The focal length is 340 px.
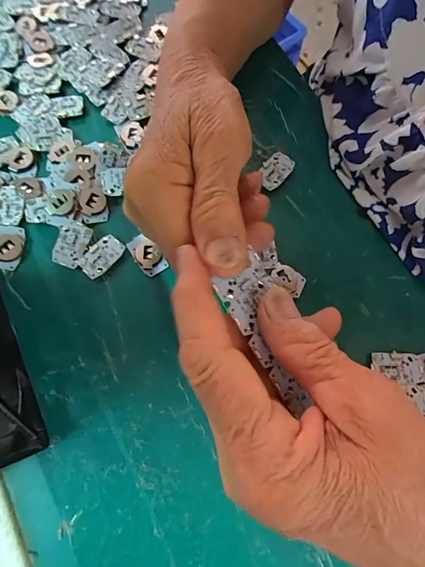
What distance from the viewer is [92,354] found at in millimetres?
214

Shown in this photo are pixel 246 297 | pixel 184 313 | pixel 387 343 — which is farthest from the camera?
pixel 387 343

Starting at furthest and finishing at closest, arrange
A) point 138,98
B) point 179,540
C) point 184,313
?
point 138,98, point 179,540, point 184,313

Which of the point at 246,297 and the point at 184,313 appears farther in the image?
the point at 246,297

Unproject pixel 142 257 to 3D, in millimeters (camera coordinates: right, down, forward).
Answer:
(-46, -17, 225)

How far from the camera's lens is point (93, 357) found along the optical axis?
21.4 centimetres

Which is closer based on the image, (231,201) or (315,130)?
(231,201)

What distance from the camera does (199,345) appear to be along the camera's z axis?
12.4 centimetres

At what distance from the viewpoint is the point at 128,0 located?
281 mm

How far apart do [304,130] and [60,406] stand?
254 mm

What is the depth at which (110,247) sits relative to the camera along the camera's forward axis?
0.23m

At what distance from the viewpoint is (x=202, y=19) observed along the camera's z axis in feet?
0.63

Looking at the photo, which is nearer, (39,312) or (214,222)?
(214,222)

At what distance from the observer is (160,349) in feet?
0.71

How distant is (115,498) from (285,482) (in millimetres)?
132

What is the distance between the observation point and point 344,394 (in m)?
0.12

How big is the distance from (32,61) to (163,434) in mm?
288

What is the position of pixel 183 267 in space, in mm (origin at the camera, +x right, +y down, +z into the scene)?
(-12, -6, 141)

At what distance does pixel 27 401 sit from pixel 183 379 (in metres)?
0.09

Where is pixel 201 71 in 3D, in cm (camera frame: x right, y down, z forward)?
(-0.6, -10.8, 17.6)

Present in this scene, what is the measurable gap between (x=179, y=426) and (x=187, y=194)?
13.5 cm

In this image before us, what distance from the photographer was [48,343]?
0.706ft

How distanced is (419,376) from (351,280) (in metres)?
0.07
